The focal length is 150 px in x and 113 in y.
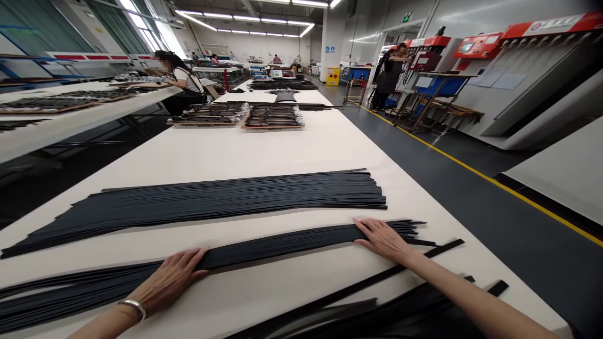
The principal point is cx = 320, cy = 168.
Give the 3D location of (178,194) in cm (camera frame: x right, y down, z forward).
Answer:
(-44.4, 10.8, 47.3)

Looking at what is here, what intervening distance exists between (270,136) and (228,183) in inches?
19.39

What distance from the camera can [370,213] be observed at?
0.484 meters

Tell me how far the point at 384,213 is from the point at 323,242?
22.8 cm

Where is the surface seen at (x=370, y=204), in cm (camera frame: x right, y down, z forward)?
(16.9, 16.0, 51.2)

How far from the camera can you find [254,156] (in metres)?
0.667

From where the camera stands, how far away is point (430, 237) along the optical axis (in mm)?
429

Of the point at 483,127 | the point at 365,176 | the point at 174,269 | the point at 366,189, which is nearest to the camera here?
the point at 174,269

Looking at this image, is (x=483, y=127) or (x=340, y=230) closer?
(x=340, y=230)

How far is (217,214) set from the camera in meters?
0.474

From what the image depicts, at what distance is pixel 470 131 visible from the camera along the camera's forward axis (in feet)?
8.735

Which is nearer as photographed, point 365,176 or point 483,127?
point 365,176

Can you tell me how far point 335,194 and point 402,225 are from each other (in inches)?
9.37

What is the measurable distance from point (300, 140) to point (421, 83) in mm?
2500

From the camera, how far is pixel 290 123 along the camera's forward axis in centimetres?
103.1

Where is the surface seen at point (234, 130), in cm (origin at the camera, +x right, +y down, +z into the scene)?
(-53.3, -31.5, 93.8)

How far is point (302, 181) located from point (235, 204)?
0.246 meters

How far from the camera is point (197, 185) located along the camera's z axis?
0.494 metres

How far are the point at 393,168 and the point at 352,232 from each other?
1.445 feet

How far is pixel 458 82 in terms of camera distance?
220.9cm

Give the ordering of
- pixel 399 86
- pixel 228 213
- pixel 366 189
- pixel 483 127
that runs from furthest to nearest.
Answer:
pixel 399 86
pixel 483 127
pixel 366 189
pixel 228 213

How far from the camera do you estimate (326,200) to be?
53.3 cm

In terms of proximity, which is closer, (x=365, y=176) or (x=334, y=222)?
(x=334, y=222)
